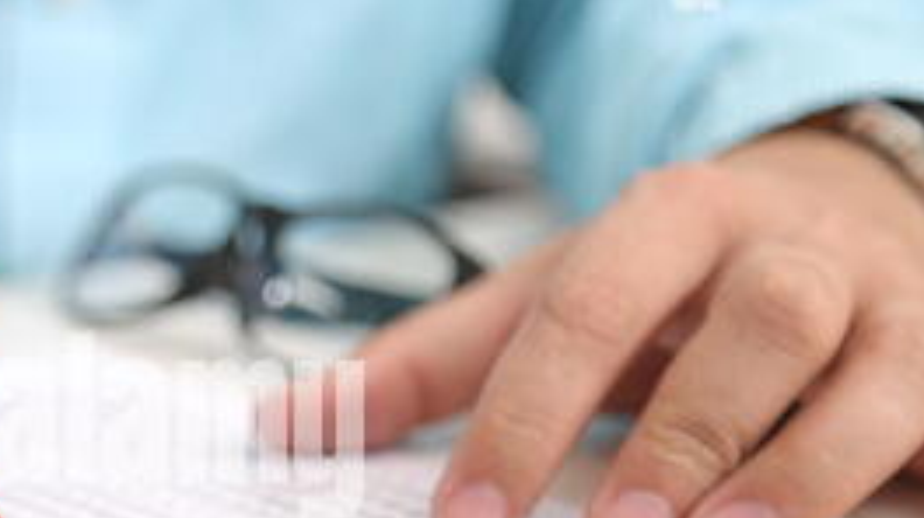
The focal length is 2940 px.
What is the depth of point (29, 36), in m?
0.948
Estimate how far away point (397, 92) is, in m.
1.074
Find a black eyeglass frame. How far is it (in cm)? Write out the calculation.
Position in the image: (246, 253)
Opposite edges: (82, 250), (484, 267)
Apparent span = √((484 - 82)² + (267 - 250)²) = 402 px
Actual span ≈ 12.5 cm
Depth = focal length · actual span / apparent span = 2940 · 12.5 / 402 = 91.4 cm
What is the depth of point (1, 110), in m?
0.964
